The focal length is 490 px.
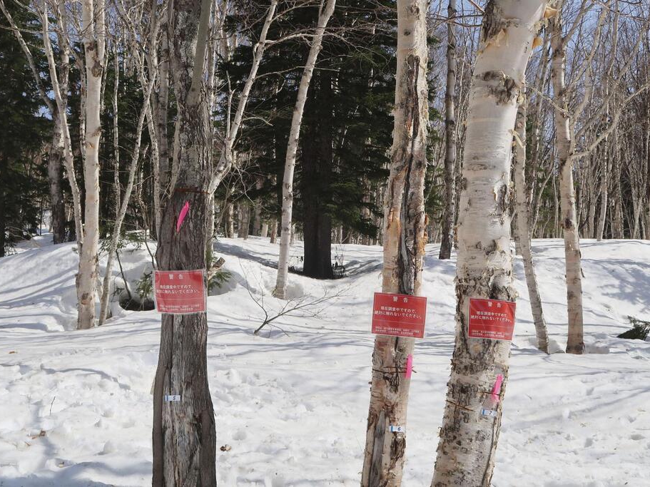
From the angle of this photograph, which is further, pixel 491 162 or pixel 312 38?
pixel 312 38

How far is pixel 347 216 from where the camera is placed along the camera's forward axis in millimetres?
11602

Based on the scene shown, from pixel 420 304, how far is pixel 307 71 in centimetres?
781

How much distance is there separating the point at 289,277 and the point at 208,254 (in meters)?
2.24

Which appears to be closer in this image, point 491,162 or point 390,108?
point 491,162

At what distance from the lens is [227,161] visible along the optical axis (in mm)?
7335

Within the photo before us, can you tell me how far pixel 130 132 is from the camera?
15425 millimetres

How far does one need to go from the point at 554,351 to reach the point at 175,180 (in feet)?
22.8

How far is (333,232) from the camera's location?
27.5 meters

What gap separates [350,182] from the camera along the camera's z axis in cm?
1123

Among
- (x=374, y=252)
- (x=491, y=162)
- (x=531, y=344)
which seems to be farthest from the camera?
(x=374, y=252)

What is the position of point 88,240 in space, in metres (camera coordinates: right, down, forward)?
(-3.61, -0.04, 7.47)

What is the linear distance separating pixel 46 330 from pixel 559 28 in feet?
31.4

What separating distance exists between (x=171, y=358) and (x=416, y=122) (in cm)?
210

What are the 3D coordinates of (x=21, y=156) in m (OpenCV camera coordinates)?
(-10.62, -3.04, 17.09)

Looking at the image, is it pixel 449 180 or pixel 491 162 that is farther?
pixel 449 180

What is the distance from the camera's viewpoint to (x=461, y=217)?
2.57 meters

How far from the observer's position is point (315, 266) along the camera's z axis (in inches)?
484

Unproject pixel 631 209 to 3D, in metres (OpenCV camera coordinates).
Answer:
(20.92, -2.34, 33.39)

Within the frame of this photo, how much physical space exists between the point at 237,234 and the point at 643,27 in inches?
790

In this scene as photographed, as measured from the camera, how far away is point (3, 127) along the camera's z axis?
50.8 feet

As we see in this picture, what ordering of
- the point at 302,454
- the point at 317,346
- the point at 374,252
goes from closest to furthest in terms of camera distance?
1. the point at 302,454
2. the point at 317,346
3. the point at 374,252

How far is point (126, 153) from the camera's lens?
15.5 metres
